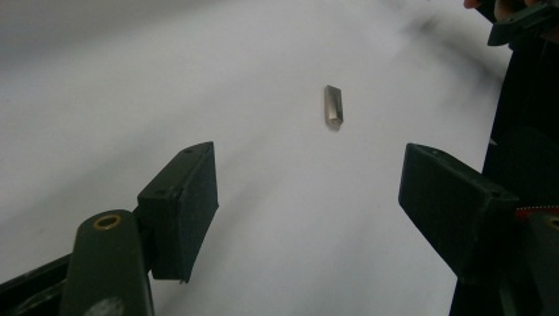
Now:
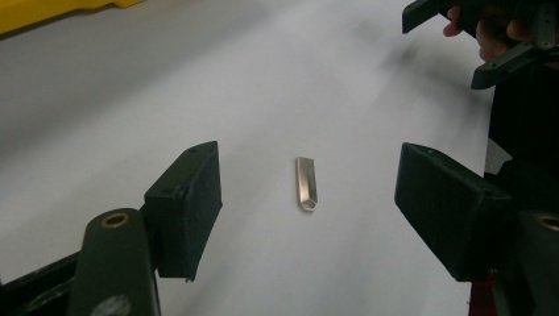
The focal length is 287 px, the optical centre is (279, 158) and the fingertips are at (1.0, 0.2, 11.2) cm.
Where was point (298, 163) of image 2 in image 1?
[327, 92]
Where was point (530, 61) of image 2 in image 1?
[544, 19]
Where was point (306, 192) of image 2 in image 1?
[334, 114]
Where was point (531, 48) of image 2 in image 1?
[547, 6]
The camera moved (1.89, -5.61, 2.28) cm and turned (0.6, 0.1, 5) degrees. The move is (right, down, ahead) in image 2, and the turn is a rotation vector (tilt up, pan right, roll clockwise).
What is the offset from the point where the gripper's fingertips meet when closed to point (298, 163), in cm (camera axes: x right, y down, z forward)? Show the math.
In image 1: (327, 92)
Lens distortion: small
With the camera's turn undone = (327, 92) rotated by (-0.6, -0.1, -5) degrees = (321, 91)
Parallax in y = 91 - 163 = -72 px
Pixels from centre = 91 - 158 = -67 px
Depth = (focal length * move down - pixels from centre * move ahead) / parallax = (287 * (-5.61) - (-67) * 2.28) / (-72) = (-1610.07 - (-152.76)) / (-72) = -1457.31 / (-72) = 20.2 cm
Right of the camera = (x - centre x) * depth / focal length = (298 - 279) * 20.2 / 287 = 1.3 cm
Down from the camera = (y - centre y) * depth / focal length = (163 - 158) * 20.2 / 287 = 0.4 cm
Offset = (right, down, depth) - fingertips = (1.3, 0.4, 20.2) - (1.0, 0.2, 11.2) = (0.3, 0.2, 9.0) cm
Is that point where the fingertips would close? no
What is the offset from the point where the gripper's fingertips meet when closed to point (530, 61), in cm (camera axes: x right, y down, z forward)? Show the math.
In image 1: (544, 19)
Lens distortion: small
With the camera's turn undone = (544, 19) rotated by (-0.6, -0.1, -5) degrees = (529, 1)
Parallax in y = 1 - 61 = -60 px
Pixels from centre = 1 - 158 = -157 px
Depth = (focal length * move down - pixels from centre * move ahead) / parallax = (287 * (-5.61) - (-157) * 2.28) / (-60) = (-1610.07 - (-357.96)) / (-60) = -1252.11 / (-60) = 20.9 cm
Right of the camera ~ 18.5 cm
Down from the camera ~ -7.1 cm
Offset = (right, down, depth) - fingertips = (18.5, -7.1, 20.9) - (1.0, 0.2, 11.2) = (17.5, -7.3, 9.7) cm
Is that point where the fingertips would close? no
